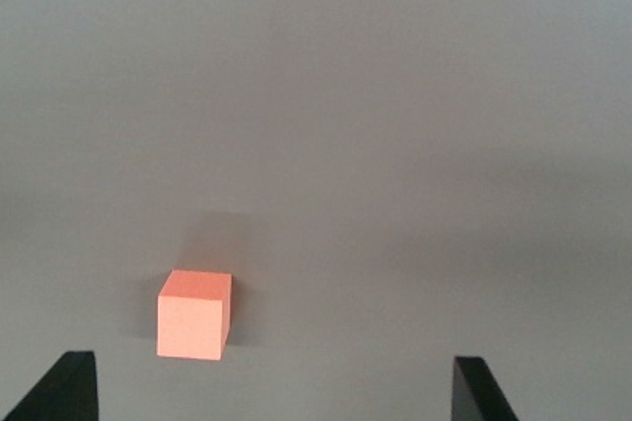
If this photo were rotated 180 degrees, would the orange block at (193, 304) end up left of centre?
No.
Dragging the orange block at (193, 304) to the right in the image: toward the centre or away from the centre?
Toward the centre.
